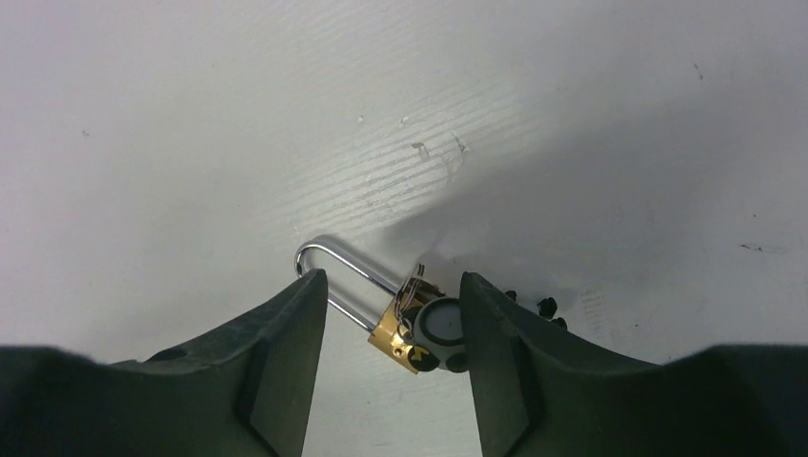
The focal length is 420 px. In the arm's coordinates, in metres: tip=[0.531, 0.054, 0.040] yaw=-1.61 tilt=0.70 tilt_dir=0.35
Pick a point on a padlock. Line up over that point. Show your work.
Padlock: pixel (416, 330)
Where the gripper would land: (414, 256)
Gap right in the picture ≈ 0.007 m
Gap up in the picture ≈ -0.025 m
Picture right, in the arm's axes = (cos(yaw), sin(yaw)) = (cos(-1.61), sin(-1.61)) = (-0.039, -0.999)
Picture up, in the arm's axes = (-sin(yaw), cos(yaw)) = (0.999, -0.039)
Move = gap right × picture right + gap up × picture up = 0.007 × (-0.039, -0.999) + (-0.025) × (0.999, -0.039) = (-0.025, -0.006) m
Goal = tip + move = (0.531, 0.054) + (-0.025, -0.006) = (0.506, 0.048) m
Distance to move = √((-0.025)² + (-0.006)²) = 0.026 m
Lined up already (within 0.02 m)? 0.026 ≥ 0.02, so no
